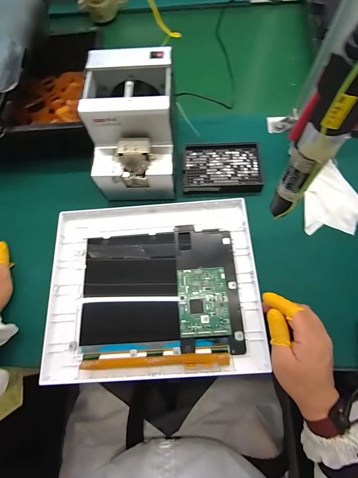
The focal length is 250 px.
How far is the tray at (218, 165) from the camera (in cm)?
44.7
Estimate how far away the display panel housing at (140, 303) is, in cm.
37.8
